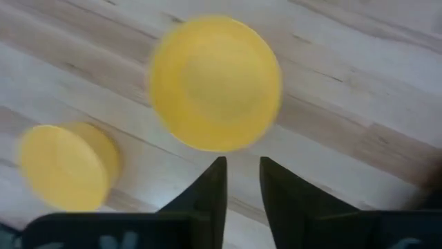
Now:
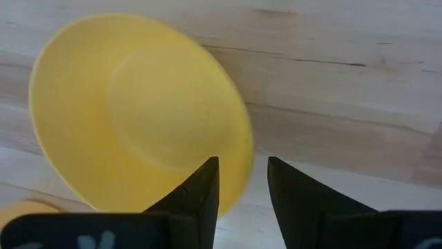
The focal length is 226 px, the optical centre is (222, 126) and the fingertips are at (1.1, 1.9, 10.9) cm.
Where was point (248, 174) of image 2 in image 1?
[266, 131]
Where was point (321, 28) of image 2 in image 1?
[324, 54]
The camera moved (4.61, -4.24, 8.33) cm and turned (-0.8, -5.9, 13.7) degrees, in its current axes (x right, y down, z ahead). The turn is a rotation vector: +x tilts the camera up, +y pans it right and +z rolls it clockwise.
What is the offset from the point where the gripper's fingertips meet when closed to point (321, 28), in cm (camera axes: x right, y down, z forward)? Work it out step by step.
Same point in image 1: (324, 54)
Lens distortion: small, but there's too little parallax to triangulate reliably
Depth ~ 11.8 cm
Right of the camera = (x - centre x) * depth / focal length = (321 - 222) * 11.8 / 226 = 5.2 cm
Down from the camera = (y - centre y) * depth / focal length = (28 - 126) * 11.8 / 226 = -5.1 cm
From the fingertips = (right, down, depth) - fingertips = (5.2, -5.1, 11.8) - (1.1, 1.9, 10.9) = (4.1, -7.0, 0.9) cm
Between the fingers? no
